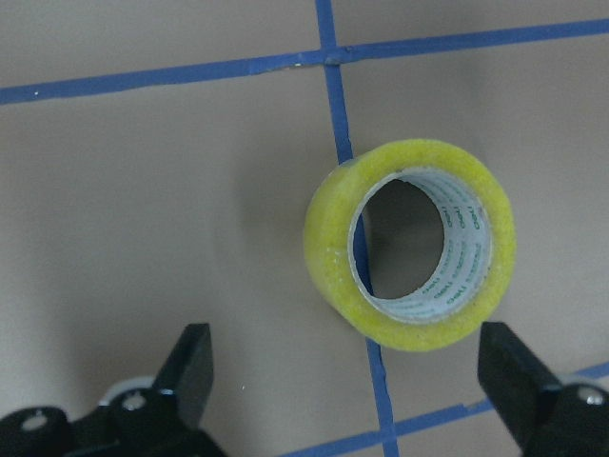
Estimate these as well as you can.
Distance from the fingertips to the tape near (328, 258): 6.2 centimetres.
